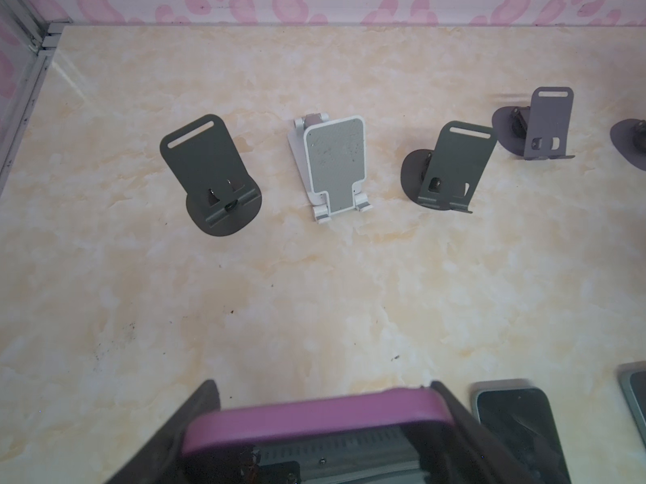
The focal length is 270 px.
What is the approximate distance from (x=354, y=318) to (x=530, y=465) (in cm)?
18.9

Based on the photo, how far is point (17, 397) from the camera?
239 mm

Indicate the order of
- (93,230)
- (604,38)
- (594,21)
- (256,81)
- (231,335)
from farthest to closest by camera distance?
1. (594,21)
2. (604,38)
3. (256,81)
4. (93,230)
5. (231,335)

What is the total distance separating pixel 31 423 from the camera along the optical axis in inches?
9.20

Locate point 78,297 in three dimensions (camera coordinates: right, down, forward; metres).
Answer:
(-0.248, 0.053, 0.272)

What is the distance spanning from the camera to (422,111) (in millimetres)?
387

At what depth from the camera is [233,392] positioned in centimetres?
25.2

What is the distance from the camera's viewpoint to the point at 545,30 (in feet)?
1.531

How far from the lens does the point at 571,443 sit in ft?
0.838

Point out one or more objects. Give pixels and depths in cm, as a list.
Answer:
- empty dark phone stand (211, 176): 25.1 cm

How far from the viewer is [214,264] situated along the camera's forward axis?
29.2 cm

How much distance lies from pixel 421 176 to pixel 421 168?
0.036ft

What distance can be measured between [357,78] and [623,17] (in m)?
0.533

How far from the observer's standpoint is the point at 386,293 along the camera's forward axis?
11.55 inches

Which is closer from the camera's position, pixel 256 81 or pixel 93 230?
pixel 93 230

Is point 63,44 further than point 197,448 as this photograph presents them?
Yes

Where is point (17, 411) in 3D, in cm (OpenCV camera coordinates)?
(-27.0, 14.0, 23.6)

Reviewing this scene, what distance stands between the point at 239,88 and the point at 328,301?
0.997 feet
